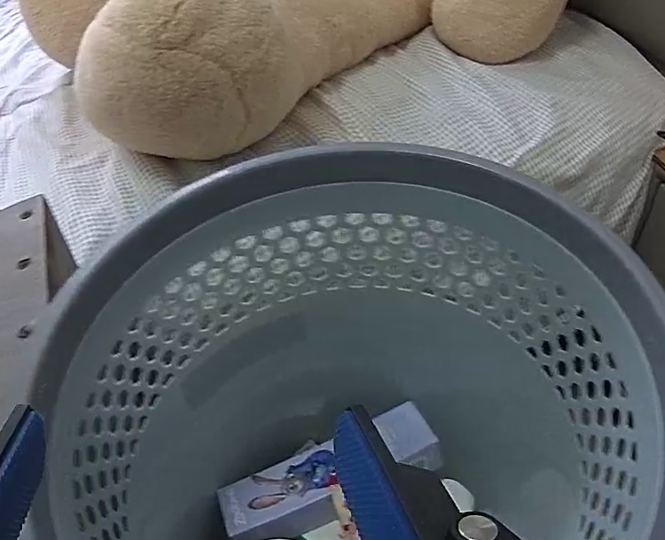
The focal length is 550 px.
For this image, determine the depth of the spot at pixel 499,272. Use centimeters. I'd estimate 27.5 centimeters.
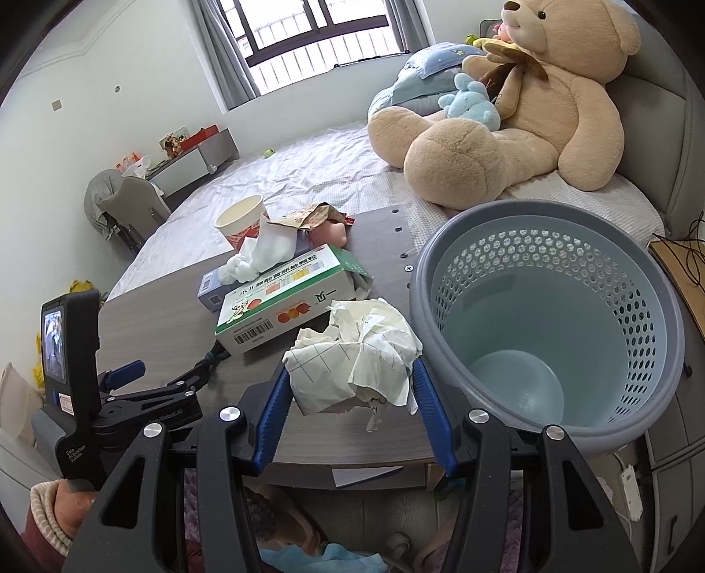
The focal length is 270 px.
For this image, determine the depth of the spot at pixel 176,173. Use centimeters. I'd estimate 126.9 centimeters.
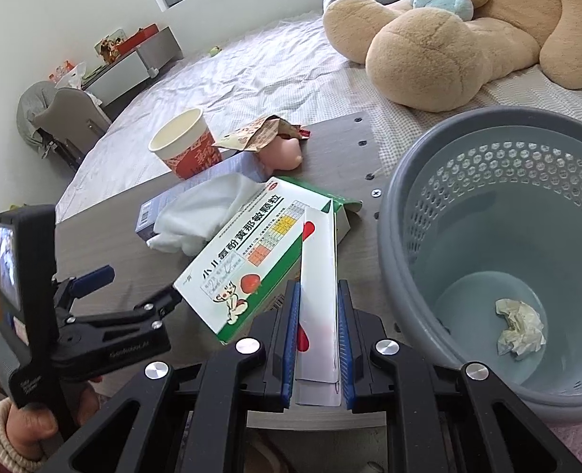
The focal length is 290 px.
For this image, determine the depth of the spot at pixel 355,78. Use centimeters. I'd estimate 58.8 centimeters.
